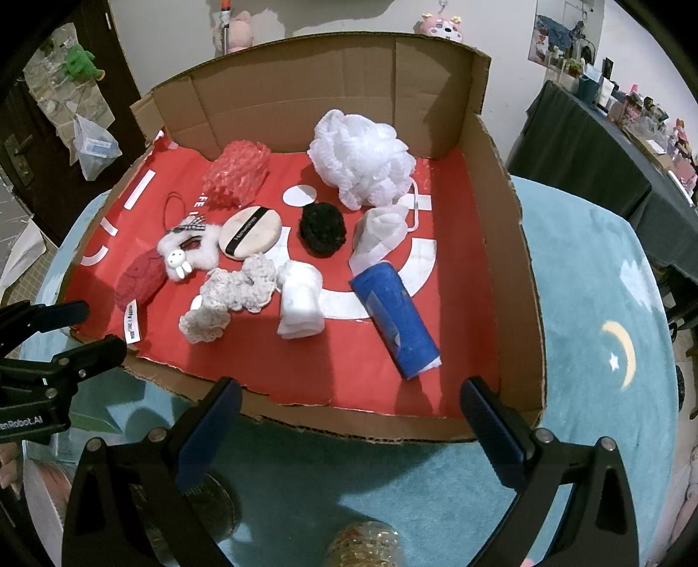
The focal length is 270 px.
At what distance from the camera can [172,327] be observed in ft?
0.583

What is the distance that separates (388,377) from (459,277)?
8.4 centimetres

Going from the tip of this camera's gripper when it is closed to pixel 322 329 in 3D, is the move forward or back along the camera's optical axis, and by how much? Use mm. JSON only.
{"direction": "forward", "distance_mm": 32}

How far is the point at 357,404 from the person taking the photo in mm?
149

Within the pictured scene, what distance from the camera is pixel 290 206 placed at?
226 mm

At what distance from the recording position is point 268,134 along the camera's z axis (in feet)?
0.812

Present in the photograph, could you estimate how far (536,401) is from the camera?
3.27 inches

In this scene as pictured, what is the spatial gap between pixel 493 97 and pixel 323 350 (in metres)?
1.128

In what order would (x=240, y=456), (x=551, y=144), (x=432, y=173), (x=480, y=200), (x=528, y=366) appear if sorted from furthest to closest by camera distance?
(x=551, y=144) > (x=432, y=173) > (x=480, y=200) > (x=240, y=456) > (x=528, y=366)

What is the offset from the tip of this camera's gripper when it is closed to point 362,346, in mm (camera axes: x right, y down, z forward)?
(7, -9, 37)

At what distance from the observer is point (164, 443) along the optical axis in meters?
0.056

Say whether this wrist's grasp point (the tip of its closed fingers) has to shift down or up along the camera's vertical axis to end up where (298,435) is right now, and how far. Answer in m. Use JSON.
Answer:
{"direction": "down", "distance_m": 0.044}

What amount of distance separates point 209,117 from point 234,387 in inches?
11.86

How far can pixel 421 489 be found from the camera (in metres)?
0.127

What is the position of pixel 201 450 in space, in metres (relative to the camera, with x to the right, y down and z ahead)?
(-0.048, 0.048, 0.067)

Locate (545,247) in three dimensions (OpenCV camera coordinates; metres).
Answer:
(0.183, -0.052, 0.199)

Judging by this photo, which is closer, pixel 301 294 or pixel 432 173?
pixel 301 294

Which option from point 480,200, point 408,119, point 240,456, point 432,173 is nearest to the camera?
point 240,456

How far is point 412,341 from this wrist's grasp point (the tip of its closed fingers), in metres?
0.044

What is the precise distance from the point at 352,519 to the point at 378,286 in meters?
0.148

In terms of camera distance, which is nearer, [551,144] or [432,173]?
[432,173]

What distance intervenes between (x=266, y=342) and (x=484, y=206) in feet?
0.585

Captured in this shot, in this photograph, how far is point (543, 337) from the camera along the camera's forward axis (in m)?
0.088

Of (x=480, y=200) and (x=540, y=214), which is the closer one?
(x=480, y=200)

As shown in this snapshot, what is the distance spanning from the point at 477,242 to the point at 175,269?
0.226m

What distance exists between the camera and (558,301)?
0.571 feet

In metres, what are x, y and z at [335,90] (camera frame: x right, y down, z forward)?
(-0.014, -0.201, 0.196)
